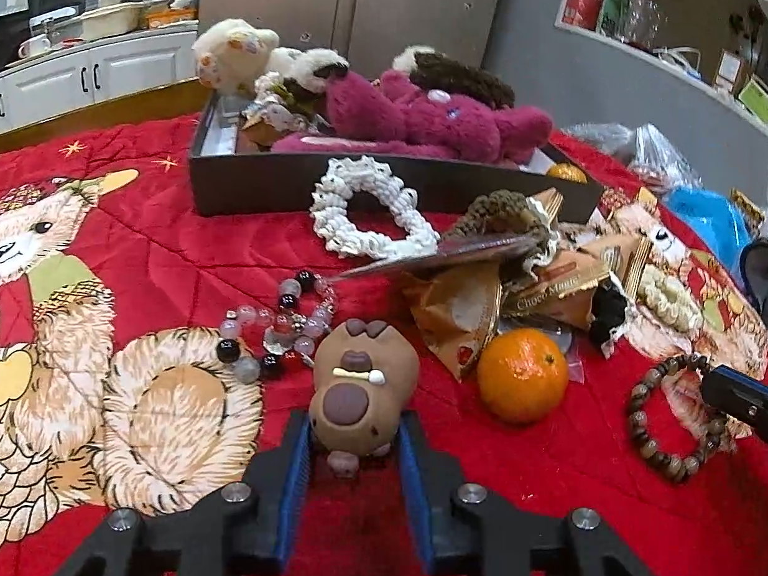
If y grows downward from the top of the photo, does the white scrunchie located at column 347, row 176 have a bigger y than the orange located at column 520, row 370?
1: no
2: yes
1
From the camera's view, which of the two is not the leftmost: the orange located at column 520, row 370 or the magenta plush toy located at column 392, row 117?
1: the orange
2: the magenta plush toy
1
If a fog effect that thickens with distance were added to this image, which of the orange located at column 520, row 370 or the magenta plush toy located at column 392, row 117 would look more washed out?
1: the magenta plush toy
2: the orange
1
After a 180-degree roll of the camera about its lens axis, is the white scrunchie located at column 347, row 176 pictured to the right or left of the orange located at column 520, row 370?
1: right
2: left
1
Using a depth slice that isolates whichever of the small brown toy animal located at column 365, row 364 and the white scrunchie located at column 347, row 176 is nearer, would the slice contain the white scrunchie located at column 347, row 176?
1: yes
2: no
2
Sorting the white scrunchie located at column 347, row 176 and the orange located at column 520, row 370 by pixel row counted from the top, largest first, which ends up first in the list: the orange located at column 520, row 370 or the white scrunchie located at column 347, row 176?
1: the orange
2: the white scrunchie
1
